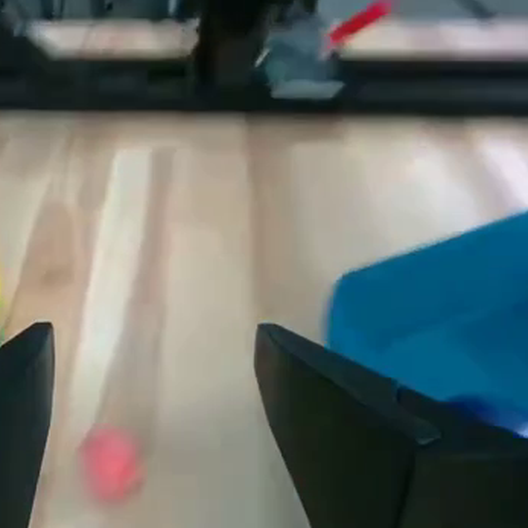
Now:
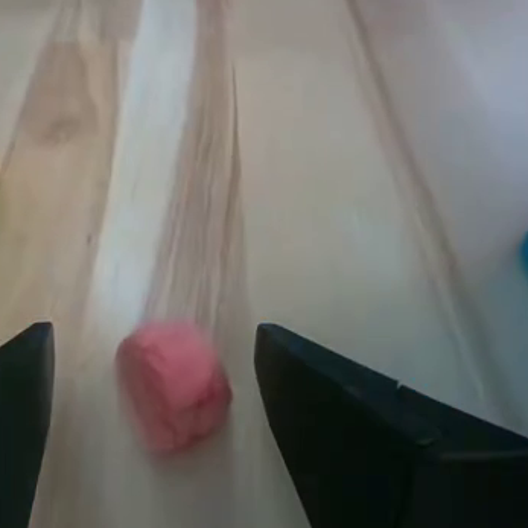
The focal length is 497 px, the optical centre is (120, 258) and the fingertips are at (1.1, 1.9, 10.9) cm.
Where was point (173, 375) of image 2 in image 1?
[109, 459]
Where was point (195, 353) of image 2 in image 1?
[121, 448]
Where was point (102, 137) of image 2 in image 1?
[79, 286]
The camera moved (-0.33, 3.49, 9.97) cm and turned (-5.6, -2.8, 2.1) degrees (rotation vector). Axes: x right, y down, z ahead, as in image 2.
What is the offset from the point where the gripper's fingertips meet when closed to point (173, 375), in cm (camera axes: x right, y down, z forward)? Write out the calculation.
Match in image 1: (109, 459)
Lens distortion: small
Without the rotation = (109, 459) rotated by (5.6, 2.8, -2.1) degrees = (140, 404)
Shift in x = 140 - 173 = -33 px
Pixels from centre = 140 - 120 = 20 px
Depth = (focal length · move right - pixels from centre · move ahead) / shift = (497 · (-0.33) - 20 · 9.97) / (-33) = (-164.01 - 199.4) / (-33) = -363.41 / (-33) = 11.0 cm
Right of the camera = (x - centre x) · depth / focal length = (173 - 120) · 11.0 / 497 = 1.2 cm
Down from the camera = (y - centre y) · depth / focal length = (375 - 258) · 11.0 / 497 = 2.6 cm
Offset = (right, down, depth) - fingertips = (1.2, 2.6, 11.0) - (1.1, 1.9, 10.9) = (0.1, 0.7, 0.1) cm
If I closed now, would that point be between the fingertips? yes
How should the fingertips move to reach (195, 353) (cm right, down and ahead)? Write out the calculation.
Match in image 1: (121, 448)
Lens distortion: small
Without the rotation = (121, 448) rotated by (5.6, 2.8, -2.1) degrees = (151, 394)
Shift in x = 151 - 195 = -44 px
Pixels from centre = 151 - 120 = 31 px
Depth = (focal length · move right - pixels from centre · move ahead) / shift = (497 · (-0.33) - 31 · 9.97) / (-44) = (-164.01 - 309.07) / (-44) = -473.08 / (-44) = 10.8 cm
Right of the camera = (x - centre x) · depth / focal length = (195 - 120) · 10.8 / 497 = 1.6 cm
Down from the camera = (y - centre y) · depth / focal length = (353 - 258) · 10.8 / 497 = 2.1 cm
Offset = (right, down, depth) - fingertips = (1.6, 2.1, 10.8) - (1.1, 1.9, 10.9) = (0.5, 0.2, -0.1) cm
If I closed now, would that point be between the fingertips? yes
